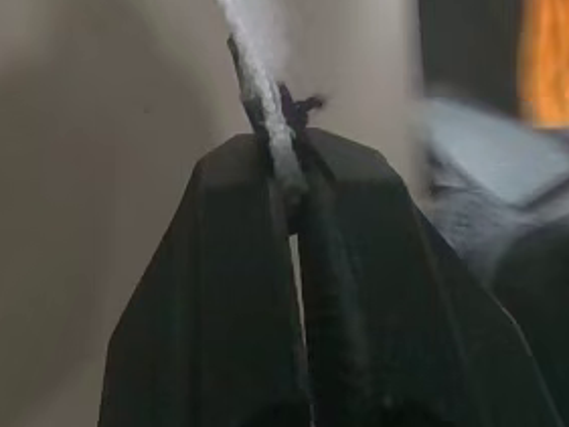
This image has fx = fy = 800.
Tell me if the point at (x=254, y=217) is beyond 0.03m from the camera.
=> yes
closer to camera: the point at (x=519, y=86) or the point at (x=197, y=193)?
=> the point at (x=197, y=193)
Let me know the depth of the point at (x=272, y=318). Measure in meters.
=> 0.066m
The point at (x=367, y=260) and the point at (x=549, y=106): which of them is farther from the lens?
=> the point at (x=549, y=106)
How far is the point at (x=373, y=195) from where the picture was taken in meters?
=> 0.079m
